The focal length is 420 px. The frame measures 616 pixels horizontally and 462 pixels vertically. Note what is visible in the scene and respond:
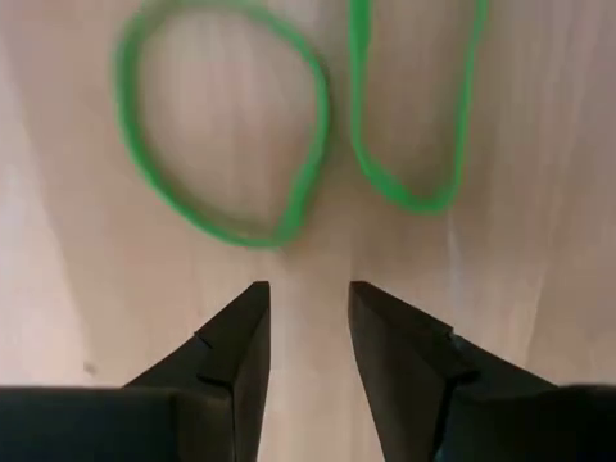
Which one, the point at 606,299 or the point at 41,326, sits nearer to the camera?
the point at 606,299

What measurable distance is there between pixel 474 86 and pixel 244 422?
0.274 ft

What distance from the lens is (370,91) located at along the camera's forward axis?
9.7 cm

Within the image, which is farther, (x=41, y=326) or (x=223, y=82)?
(x=41, y=326)

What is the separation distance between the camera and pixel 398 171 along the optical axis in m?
0.10

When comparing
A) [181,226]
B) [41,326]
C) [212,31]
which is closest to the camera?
[212,31]

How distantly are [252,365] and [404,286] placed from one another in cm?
5.8

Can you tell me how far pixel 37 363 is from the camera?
0.481ft

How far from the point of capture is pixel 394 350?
0.258ft

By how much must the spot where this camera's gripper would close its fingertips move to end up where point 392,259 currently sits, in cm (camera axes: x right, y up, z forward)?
(2.2, 1.2, 0.4)

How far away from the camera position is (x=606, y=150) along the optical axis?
0.320 feet

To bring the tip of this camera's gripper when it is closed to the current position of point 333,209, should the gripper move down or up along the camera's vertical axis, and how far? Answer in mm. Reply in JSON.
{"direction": "up", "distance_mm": 26}

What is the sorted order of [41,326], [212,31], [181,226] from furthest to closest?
[41,326]
[181,226]
[212,31]

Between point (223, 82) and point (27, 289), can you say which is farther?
point (27, 289)

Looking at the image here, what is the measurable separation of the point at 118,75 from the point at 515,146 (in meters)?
0.10

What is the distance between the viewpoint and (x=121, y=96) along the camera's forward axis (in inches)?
4.09

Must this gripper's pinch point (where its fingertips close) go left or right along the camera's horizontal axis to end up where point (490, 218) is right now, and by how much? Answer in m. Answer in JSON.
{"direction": "right", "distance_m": 0.044}

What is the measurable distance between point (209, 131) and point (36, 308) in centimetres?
9.2

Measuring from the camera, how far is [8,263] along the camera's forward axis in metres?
0.13

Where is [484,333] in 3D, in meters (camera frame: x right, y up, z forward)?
(0.049, -0.028, 0.120)

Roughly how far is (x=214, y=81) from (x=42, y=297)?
9.6 centimetres

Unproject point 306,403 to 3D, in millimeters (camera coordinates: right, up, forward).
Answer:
(-1, -57, 138)

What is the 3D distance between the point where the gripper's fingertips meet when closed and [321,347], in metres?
0.02

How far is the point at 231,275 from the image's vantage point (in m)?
0.12

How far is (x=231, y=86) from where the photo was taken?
100 mm

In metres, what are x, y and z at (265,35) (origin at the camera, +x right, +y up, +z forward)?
(-0.010, 0.045, 0.095)
